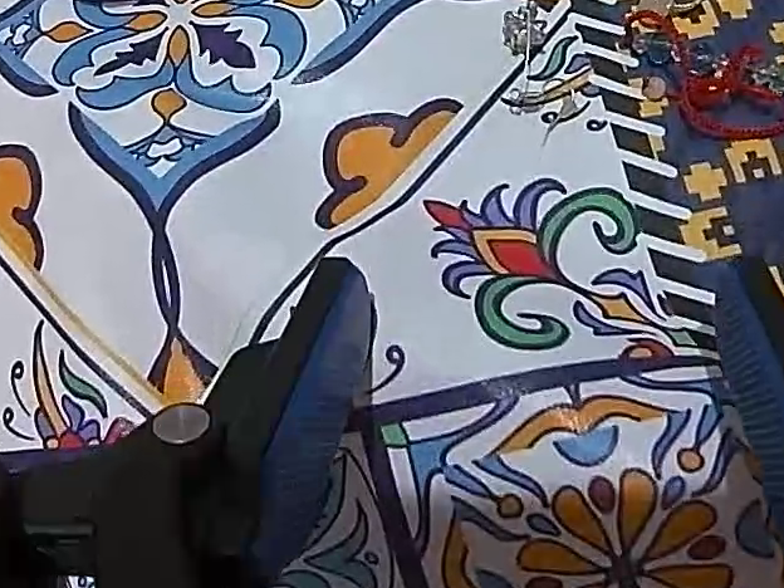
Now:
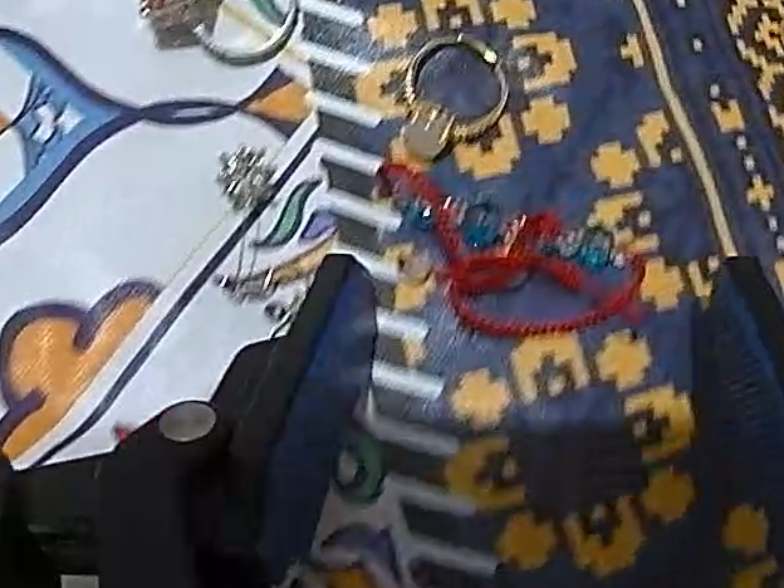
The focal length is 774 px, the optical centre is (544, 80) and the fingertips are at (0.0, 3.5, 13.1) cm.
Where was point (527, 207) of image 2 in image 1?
[728, 55]
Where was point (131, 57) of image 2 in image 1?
out of view
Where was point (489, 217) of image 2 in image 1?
[703, 58]
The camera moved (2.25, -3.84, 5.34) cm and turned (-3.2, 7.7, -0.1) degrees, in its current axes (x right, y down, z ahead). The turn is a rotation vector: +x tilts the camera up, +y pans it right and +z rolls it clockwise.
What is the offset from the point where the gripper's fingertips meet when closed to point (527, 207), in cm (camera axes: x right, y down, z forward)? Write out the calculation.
Same point in image 1: (728, 55)
Lens distortion: small
With the camera's turn undone = (728, 55) rotated by (3.2, -7.7, 0.1) degrees = (621, 13)
Shift in y = 13 - 207 = -194 px
Pixels from centre = 13 - 80 = -67 px
Depth = (focal length * move down - pixels from centre * move ahead) / shift = (774 * (-3.84) - (-67) * 5.34) / (-194) = (-2972.16 - (-357.78)) / (-194) = -2614.38 / (-194) = 13.5 cm
Right of the camera = (x - centre x) * depth / focal length = (527 - 544) * 13.5 / 774 = -0.3 cm
Down from the camera = (y - centre y) * depth / focal length = (207 - 80) * 13.5 / 774 = 2.2 cm
Offset = (right, down, depth) - fingertips = (-0.3, 2.2, 13.5) - (0.0, 3.5, 13.1) = (-0.3, -1.3, 0.4) cm
Between the fingers? maybe
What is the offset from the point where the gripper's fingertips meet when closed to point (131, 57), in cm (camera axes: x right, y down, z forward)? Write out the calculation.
Same point in image 1: out of view, so can't triangulate
Estimated depth ~ 13.3 cm
Right of the camera ~ -7.9 cm
Down from the camera ~ -0.4 cm
Offset = (right, down, depth) - fingertips = (-7.9, -0.4, 13.3) - (0.0, 3.5, 13.1) = (-7.9, -3.9, 0.2) cm
Between the fingers? no
